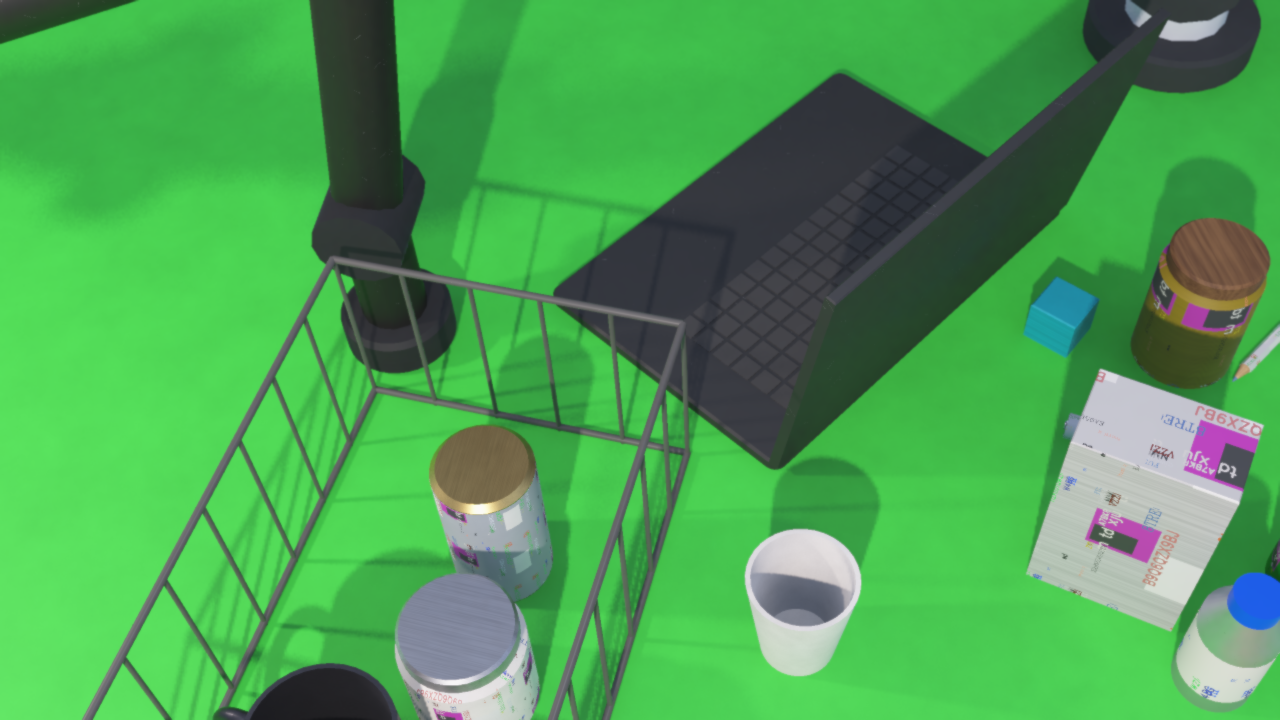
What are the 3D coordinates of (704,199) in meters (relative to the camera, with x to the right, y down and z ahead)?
(0.052, -0.130, 1.162)

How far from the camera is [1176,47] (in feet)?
3.979

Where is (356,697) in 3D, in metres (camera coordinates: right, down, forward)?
(-0.167, 0.198, 0.846)

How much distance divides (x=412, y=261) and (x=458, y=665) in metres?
0.324

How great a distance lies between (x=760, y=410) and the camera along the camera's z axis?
1032mm

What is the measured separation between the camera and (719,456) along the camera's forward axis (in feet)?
3.359

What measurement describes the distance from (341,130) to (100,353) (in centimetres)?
33.5

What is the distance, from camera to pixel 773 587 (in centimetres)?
91.9

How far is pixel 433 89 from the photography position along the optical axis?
50.20 inches

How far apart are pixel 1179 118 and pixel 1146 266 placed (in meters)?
0.174

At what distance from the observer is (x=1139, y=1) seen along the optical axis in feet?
3.890

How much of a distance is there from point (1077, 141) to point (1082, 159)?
0.060 m

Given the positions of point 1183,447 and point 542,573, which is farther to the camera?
point 542,573

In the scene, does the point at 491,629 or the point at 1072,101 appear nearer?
the point at 491,629

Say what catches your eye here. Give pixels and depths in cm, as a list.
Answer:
- jar [1200,303]: 96.6 cm
- can [493,507]: 86.5 cm

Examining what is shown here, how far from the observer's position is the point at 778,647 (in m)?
0.884

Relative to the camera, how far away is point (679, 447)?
3.361ft

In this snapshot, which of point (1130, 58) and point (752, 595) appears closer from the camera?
point (752, 595)
